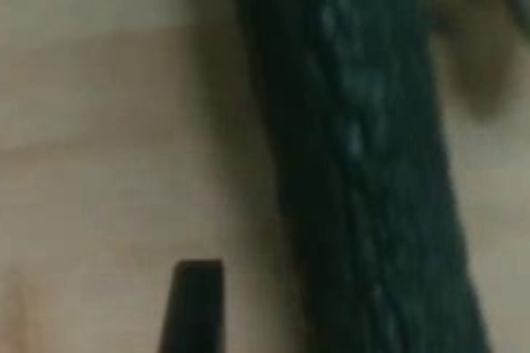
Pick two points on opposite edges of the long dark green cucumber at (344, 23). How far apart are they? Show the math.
True span ≈ 3.8 cm
Opposite edges: (246, 43), (425, 8)
Apparent span = sqrt((425 - 246)^2 + (43 - 8)^2) = 182 px
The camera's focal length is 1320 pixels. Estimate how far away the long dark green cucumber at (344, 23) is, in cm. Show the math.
Depth = focal length * true span / apparent span = 1320 * 3.8 / 182 = 27.6 cm
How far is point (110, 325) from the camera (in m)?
0.278
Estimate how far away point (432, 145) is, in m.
0.263
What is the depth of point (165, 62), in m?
0.293
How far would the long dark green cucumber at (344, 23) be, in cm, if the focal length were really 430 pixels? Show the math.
Depth = focal length * true span / apparent span = 430 * 3.8 / 182 = 9.0 cm
